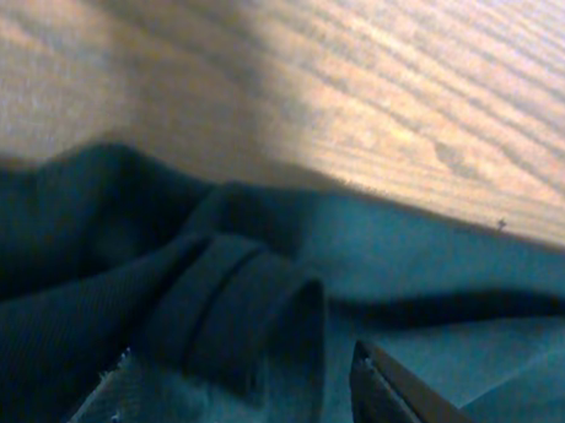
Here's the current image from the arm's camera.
Horizontally speaking, is the dark fabric at (19, 274) right of the tool tip?
Answer: no
Along the line the hand is pointing, how far ahead of the fingertips does the dark fabric at (19, 274) lie? Reply in plain English.
Answer: The axial distance from the jaws to the dark fabric at (19, 274) is 2.9 cm.
